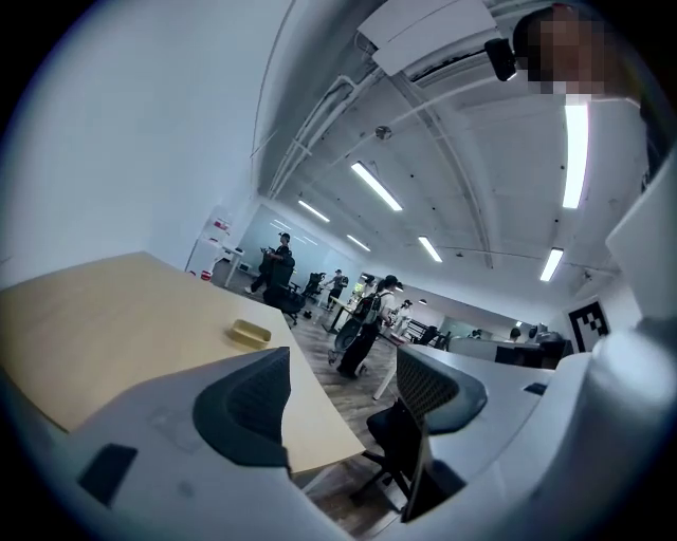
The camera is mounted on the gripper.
Can you tell how far point (394, 137) is from the camera? Write numbers in words.
seven feet
The yellow container at pixel (251, 332) vs point (392, 283): is the first one nearer the camera?
yes
Has point (381, 153) got more than 5 feet of space between it and the camera?
yes
Checking: how far is point (317, 227) from my camera right now? Write numbers in words.
seventeen feet
